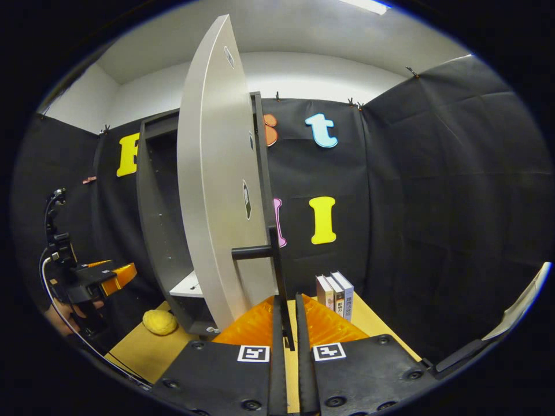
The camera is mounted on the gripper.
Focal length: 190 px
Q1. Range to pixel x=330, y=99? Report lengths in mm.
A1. 1024 mm or so.

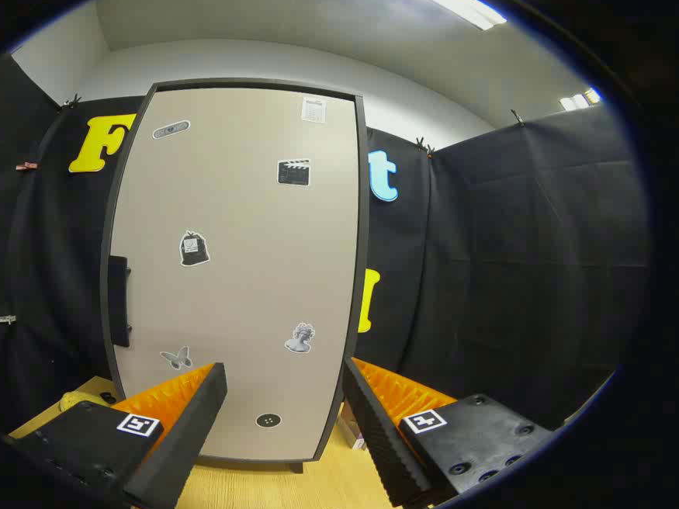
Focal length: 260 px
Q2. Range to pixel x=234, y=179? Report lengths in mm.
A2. 279 mm or so.

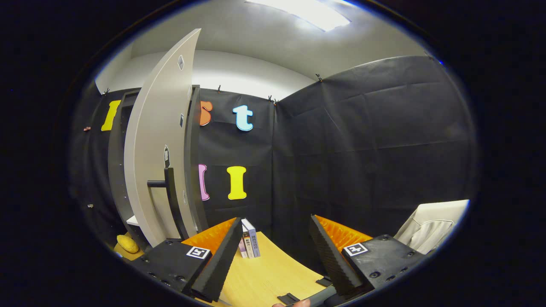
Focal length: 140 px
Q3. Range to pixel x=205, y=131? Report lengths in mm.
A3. 893 mm or so.

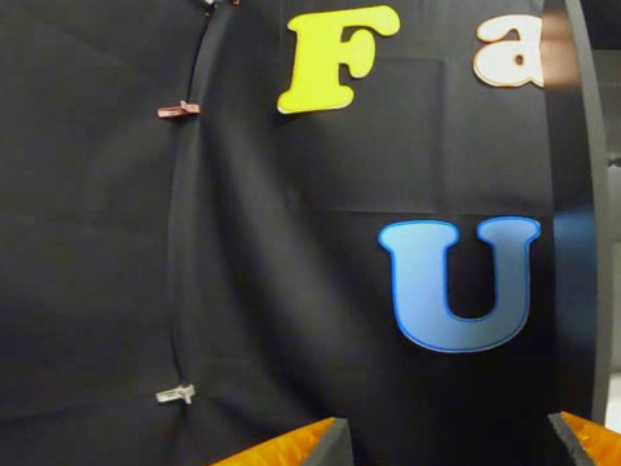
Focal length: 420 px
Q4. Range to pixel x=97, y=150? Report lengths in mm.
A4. 763 mm or so.

